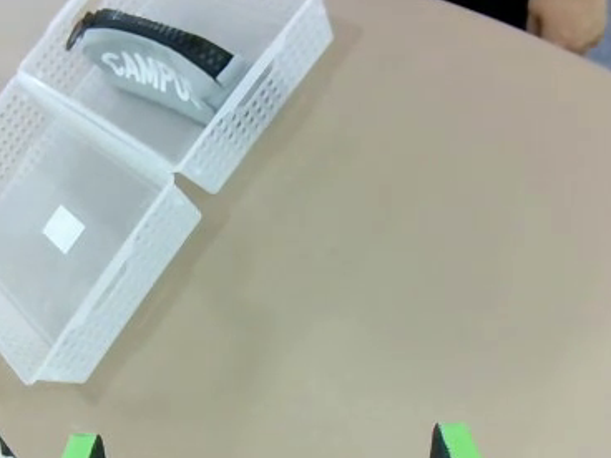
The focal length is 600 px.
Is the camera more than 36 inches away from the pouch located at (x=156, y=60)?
No
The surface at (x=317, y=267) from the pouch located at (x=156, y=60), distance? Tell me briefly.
Roughly 9.6 inches.
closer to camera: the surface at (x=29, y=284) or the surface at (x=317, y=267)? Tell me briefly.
That would be the surface at (x=317, y=267).
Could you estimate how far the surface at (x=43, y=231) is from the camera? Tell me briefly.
The depth is 23.5 inches.
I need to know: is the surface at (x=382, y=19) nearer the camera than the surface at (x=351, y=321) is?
No
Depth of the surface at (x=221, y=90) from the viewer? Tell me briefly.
It's 20.6 inches away.
